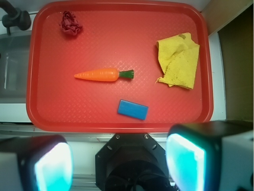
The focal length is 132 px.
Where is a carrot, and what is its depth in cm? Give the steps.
Position in the image: (98, 74)
Endpoints: (74, 75), (134, 75)
Span in pixels = 134 - 74 = 60 px
Real span ≈ 12.7 cm
Depth = focal length × real span / span in pixels = 132 × 12.7 / 60 = 27.9 cm
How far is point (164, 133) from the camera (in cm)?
27.8
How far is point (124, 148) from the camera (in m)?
0.246
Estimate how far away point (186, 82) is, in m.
0.280
